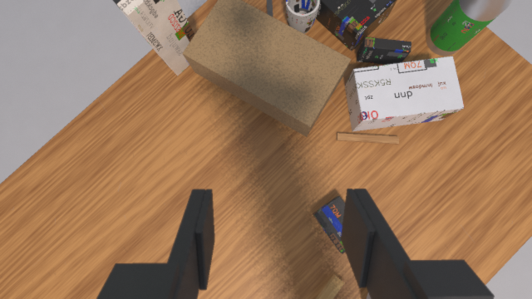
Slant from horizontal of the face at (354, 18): 0 degrees
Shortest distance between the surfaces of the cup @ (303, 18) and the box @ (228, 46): 2.0 centimeters
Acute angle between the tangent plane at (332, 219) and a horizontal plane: 0 degrees
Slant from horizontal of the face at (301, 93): 0 degrees
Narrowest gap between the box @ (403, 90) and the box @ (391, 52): 2.0 centimeters
